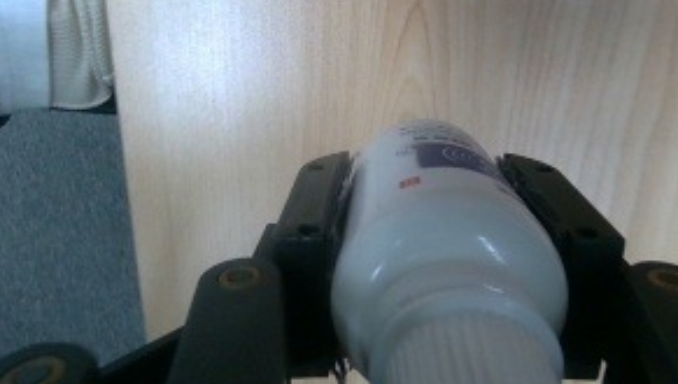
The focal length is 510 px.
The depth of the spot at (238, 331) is 6 cm.
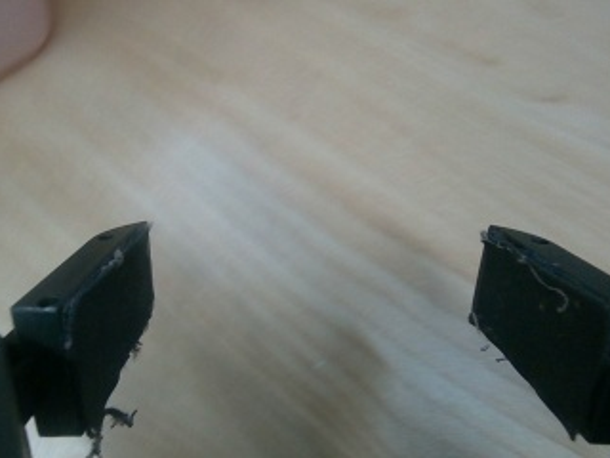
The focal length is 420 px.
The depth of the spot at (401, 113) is 17 cm.
